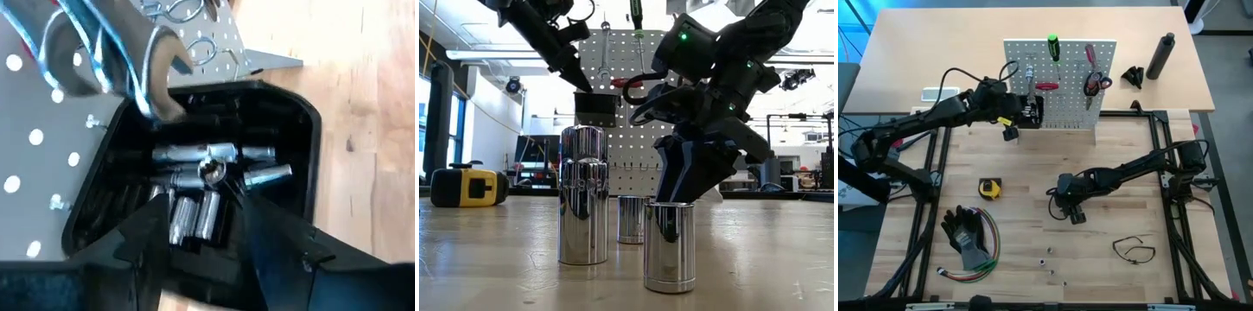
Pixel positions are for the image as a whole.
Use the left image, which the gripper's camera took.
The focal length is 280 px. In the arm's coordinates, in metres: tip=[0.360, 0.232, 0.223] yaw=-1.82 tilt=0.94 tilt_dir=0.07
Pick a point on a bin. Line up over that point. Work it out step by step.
Bin: at (287, 138)
Going straight down, the gripper lands at: (240, 235)
Error right in the image ≈ 0.034 m
Error up in the image ≈ 0.046 m
Image right, in the arm's axes = (cos(yaw), sin(yaw)) = (cos(-1.82), sin(-1.82)) = (-0.247, -0.969)
Image up, in the arm's axes = (-sin(yaw), cos(yaw)) = (0.969, -0.247)
Move = error right · image right + error up · image up = 0.034 · (-0.247, -0.969) + 0.046 · (0.969, -0.247) = (0.036, -0.044) m
Target = tip + move = (0.360, 0.232) + (0.036, -0.044) = (0.396, 0.188) m
Length of the move = √(0.036² + (-0.044)²) = 0.057 m
Lined up to begin with (within 0.02 m)? 0.057 ≥ 0.02, so no
